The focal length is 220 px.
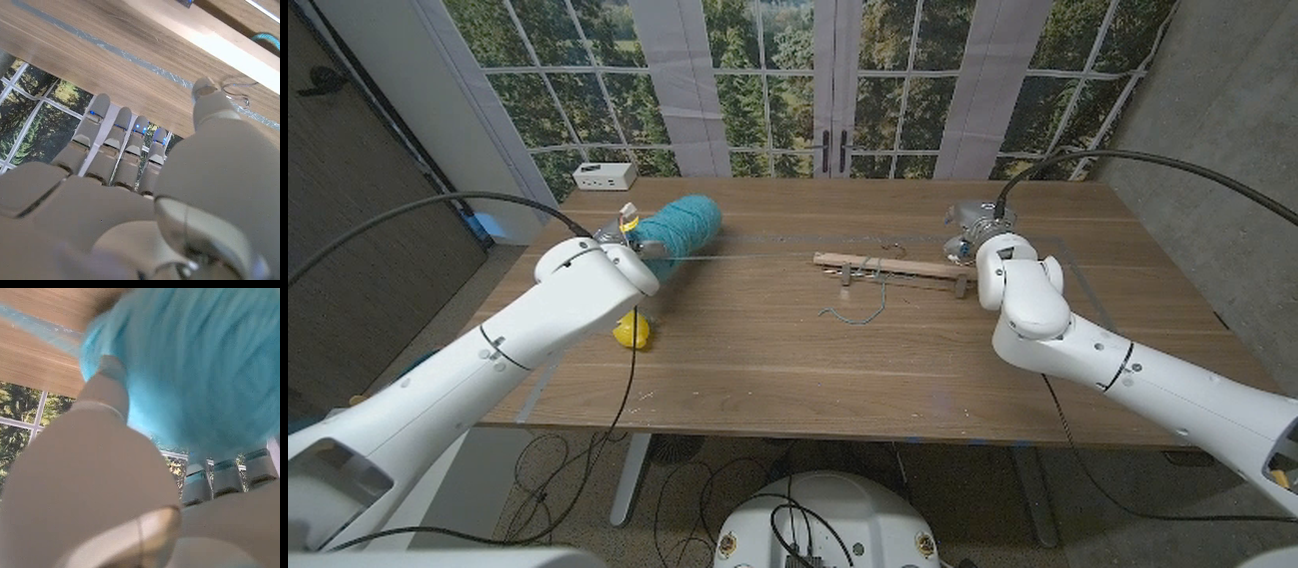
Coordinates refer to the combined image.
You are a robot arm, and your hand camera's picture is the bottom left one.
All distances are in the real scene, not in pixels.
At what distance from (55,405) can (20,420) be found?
0.252 feet

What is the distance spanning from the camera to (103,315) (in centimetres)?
29.1

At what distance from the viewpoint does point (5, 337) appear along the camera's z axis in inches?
15.43

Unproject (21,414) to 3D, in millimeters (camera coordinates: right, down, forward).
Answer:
(-254, -27, 563)

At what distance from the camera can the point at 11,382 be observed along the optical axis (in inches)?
22.33

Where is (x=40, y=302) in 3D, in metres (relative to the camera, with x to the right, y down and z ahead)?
(-0.113, -0.136, 0.299)

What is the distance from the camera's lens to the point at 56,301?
0.954 ft

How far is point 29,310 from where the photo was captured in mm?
319

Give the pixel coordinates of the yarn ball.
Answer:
(210, 353)

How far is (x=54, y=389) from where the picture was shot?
56.2 centimetres

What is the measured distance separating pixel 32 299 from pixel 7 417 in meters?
0.324

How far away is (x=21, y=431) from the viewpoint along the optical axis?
55.4 cm

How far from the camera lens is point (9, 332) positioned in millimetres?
376
